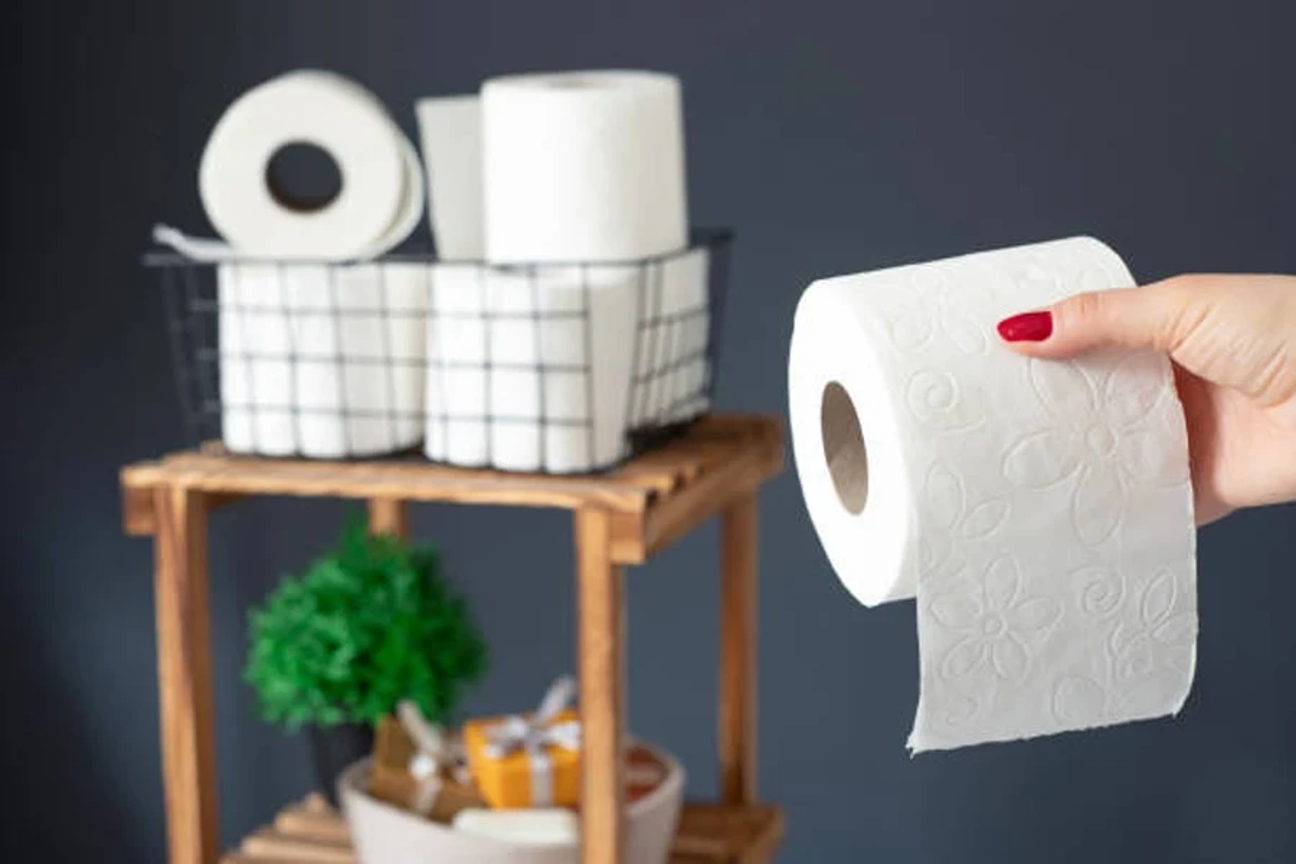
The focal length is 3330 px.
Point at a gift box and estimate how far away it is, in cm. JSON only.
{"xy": [529, 753], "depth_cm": 181.0}
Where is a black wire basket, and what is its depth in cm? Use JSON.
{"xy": [448, 356], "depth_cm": 172.2}
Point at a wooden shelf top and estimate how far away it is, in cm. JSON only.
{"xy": [622, 490], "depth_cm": 169.6}
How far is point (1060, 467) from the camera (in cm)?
135.0
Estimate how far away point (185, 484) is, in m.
1.778
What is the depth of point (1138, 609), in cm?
137.6
